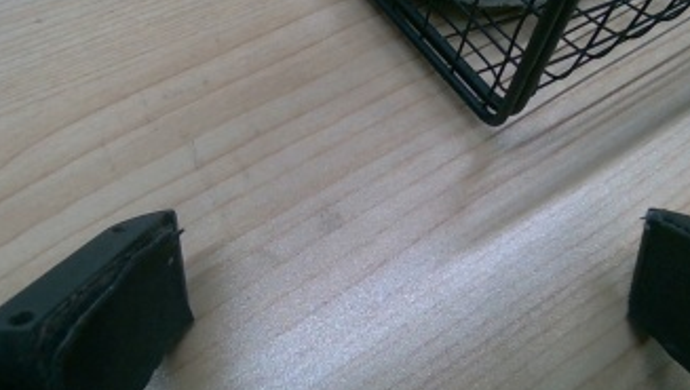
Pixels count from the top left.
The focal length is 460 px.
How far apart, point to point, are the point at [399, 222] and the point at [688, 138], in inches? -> The distance is about 3.2 in.
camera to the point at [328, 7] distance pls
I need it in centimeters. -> Depth: 14.0 cm.
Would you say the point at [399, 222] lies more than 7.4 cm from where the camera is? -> Yes.
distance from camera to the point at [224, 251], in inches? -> 4.1 in or so.
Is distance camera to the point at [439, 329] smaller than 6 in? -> Yes.
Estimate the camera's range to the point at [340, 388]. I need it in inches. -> Close to 3.6 in.
